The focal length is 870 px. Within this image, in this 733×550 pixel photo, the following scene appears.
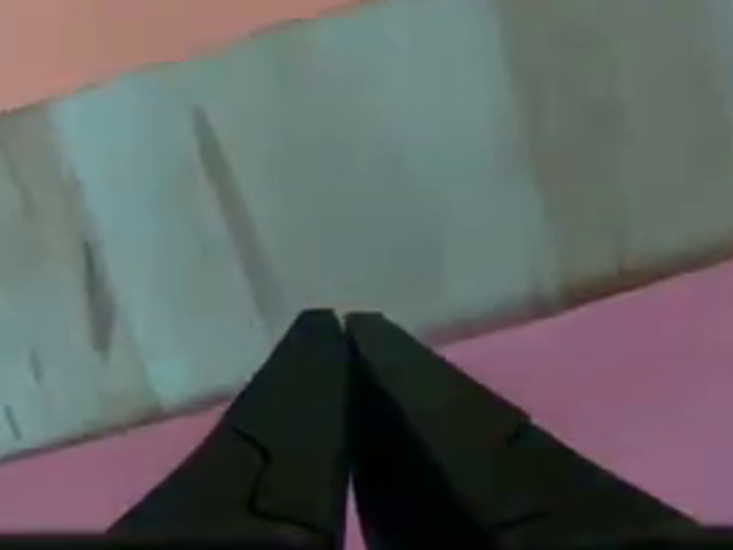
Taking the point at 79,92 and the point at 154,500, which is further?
the point at 79,92

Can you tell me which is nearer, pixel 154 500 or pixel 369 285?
pixel 154 500

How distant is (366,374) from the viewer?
0.287 feet

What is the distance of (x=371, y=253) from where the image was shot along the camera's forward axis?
117 millimetres

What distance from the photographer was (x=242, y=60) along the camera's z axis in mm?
108

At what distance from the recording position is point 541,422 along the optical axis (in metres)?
0.126

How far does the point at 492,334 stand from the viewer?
12.2cm

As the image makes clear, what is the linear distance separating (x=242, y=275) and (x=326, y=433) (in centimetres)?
4.7

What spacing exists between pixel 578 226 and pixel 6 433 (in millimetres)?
83

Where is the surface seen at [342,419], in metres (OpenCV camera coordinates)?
(-0.002, 0.012, 0.076)

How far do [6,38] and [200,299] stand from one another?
0.137ft

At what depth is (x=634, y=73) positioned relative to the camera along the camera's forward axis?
11.4 cm

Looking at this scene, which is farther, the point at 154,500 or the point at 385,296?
the point at 385,296

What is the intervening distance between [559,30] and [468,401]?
54mm

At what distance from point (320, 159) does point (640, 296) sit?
4.7 cm

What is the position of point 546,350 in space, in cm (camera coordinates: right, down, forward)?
(2.4, 1.0, 12.3)

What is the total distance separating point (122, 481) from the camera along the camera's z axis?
0.122 meters

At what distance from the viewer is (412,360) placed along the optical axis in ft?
0.296

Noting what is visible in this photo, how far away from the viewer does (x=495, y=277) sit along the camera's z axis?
0.393ft

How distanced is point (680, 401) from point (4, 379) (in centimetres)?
9.3

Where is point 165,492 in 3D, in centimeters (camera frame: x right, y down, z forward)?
(-1.4, 1.5, 6.2)
